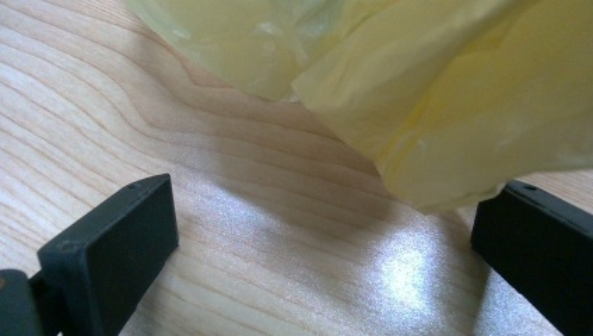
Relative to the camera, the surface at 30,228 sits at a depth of 4.0 inches.
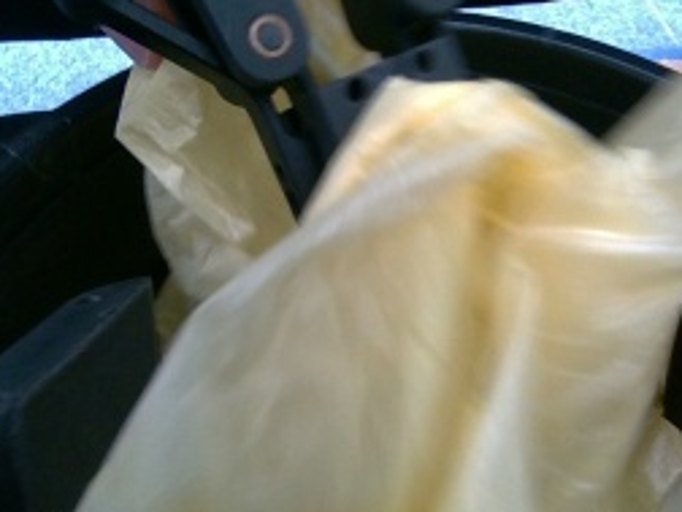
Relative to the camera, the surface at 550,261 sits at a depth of 2.8 inches.
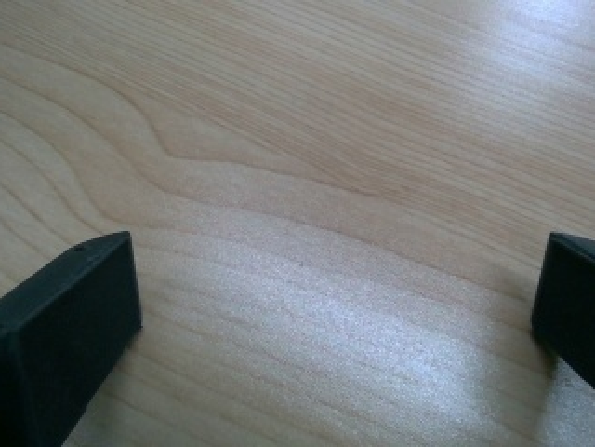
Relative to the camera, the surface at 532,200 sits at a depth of 4.5 inches.
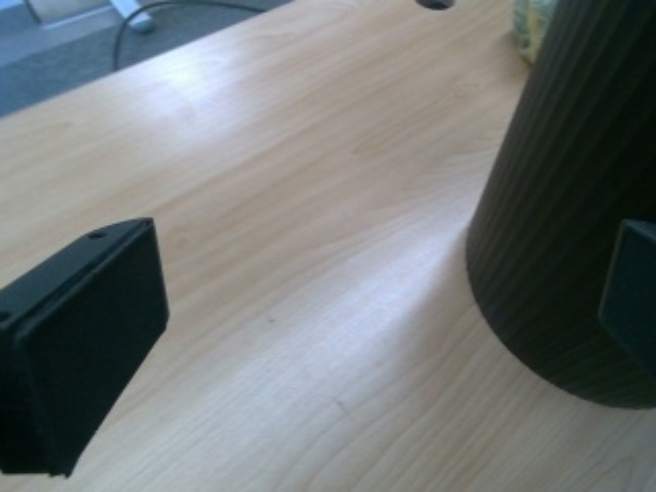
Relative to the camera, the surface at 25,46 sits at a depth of 55.3 inches.
